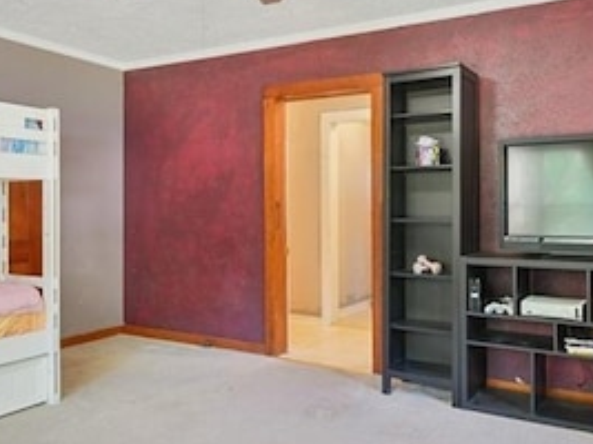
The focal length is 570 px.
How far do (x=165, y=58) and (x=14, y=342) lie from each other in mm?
2773

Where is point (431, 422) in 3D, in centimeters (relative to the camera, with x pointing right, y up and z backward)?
(73, -108, -305)

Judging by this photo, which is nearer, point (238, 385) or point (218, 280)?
point (238, 385)

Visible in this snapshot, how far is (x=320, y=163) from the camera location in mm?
6108

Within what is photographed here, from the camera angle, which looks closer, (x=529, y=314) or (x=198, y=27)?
(x=529, y=314)

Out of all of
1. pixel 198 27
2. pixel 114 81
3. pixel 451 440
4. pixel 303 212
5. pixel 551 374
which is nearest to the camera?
pixel 451 440

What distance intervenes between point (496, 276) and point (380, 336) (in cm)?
85

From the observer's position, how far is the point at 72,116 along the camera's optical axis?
4758 millimetres

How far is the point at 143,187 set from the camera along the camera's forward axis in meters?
5.13

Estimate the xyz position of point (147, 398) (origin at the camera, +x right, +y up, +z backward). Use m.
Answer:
(-0.89, -1.06, -3.41)

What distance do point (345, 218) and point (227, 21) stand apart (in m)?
3.03

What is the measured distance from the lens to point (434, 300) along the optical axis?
149 inches

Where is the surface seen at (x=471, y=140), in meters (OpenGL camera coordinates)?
(1.09, 0.50, -3.55)

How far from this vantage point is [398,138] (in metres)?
3.78

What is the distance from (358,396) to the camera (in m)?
3.49

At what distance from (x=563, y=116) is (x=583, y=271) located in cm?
93

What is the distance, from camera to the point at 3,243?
3.62 m

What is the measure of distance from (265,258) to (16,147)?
1.94m

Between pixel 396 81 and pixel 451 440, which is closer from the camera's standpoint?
pixel 451 440

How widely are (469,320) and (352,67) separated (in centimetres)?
197

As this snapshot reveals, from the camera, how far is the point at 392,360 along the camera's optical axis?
3.63 m

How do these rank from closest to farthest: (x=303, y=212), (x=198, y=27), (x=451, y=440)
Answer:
(x=451, y=440), (x=198, y=27), (x=303, y=212)

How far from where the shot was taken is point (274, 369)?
406 cm
